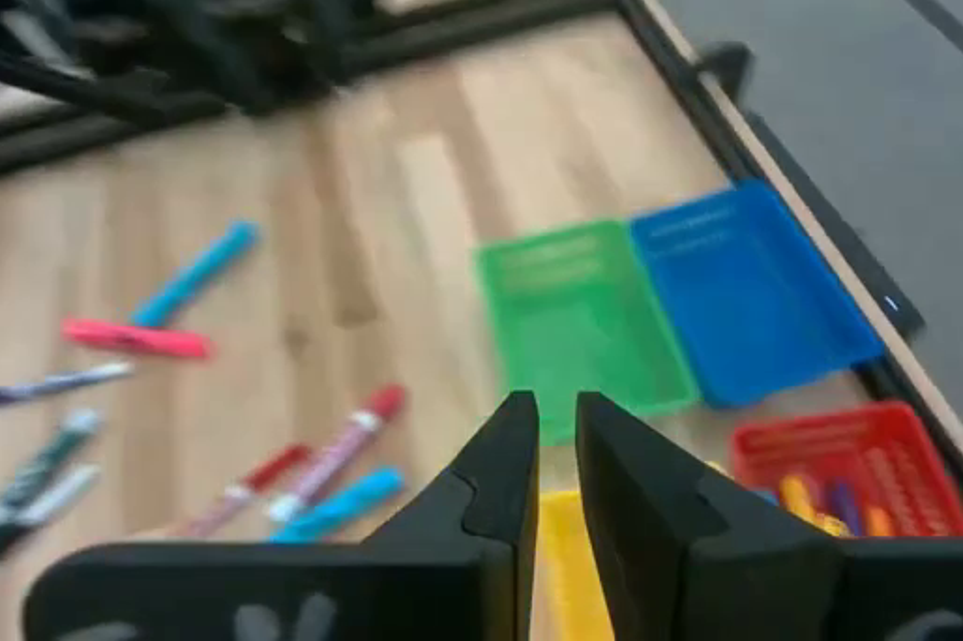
- Please tell me if, in the camera image, the end effector must shift up or down to be aimed at the yellow strip at (555, 566).
- Down.
- How far should the end effector advance along its axis to be level with the yellow strip at (555, 566), in centimetres?
- Approximately 18.9 cm.
- Is the gripper more to the left than the yellow strip at (555, 566) is? Return a boolean.
- True
